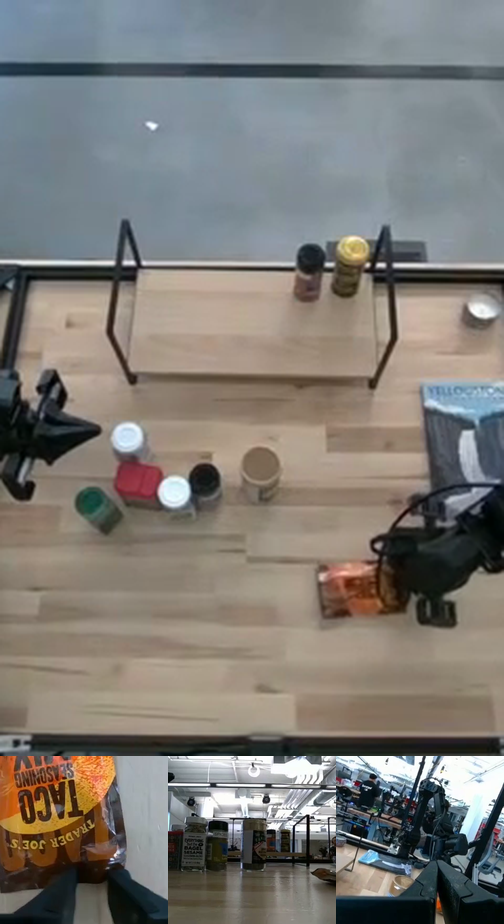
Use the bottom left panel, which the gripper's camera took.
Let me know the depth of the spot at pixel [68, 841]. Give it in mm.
89 millimetres from the camera.
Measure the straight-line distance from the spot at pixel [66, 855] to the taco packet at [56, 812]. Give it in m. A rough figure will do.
Roughly 0.02 metres in a straight line.
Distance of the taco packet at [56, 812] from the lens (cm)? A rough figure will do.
Looks like 9 centimetres.
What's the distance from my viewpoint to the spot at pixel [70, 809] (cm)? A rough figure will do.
It's about 9 centimetres away.
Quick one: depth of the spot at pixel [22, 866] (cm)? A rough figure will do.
The depth is 9 centimetres.
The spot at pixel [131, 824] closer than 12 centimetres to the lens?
Yes.
